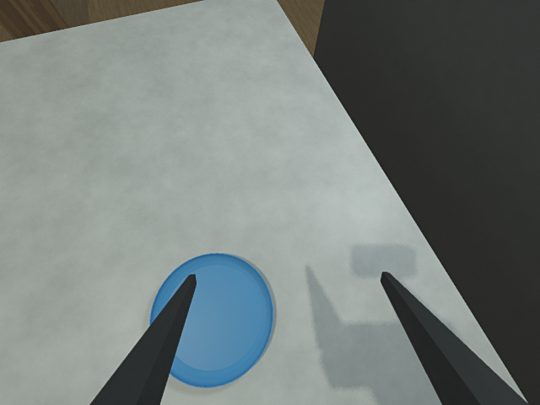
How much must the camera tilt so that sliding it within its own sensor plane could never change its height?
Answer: about 22 degrees
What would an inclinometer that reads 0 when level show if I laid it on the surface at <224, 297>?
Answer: about 0 degrees
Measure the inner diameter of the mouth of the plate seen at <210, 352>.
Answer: about 6.2 in
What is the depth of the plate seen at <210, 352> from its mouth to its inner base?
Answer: about 0.4 in
